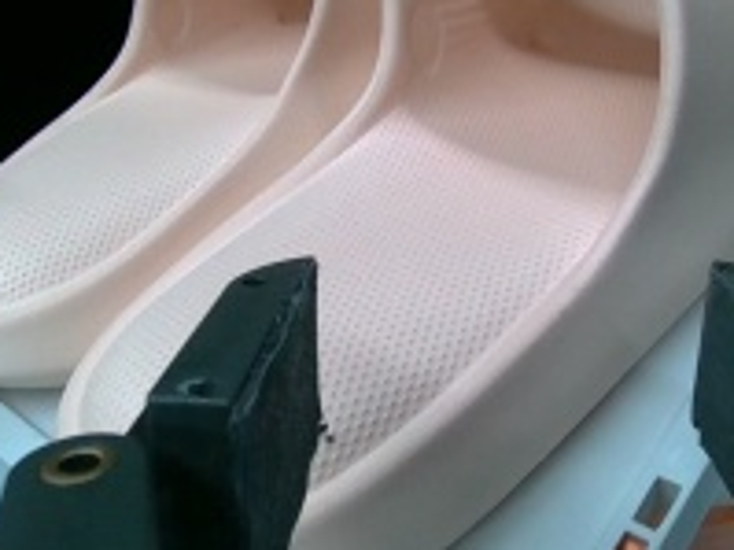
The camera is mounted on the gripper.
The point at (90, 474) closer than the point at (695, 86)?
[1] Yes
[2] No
1
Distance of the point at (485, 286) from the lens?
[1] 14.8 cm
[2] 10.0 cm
1
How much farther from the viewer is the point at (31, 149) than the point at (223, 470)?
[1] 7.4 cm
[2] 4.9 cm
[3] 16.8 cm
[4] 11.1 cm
3
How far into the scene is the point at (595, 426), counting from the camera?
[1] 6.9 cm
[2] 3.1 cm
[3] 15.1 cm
3
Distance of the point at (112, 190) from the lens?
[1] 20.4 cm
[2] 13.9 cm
1
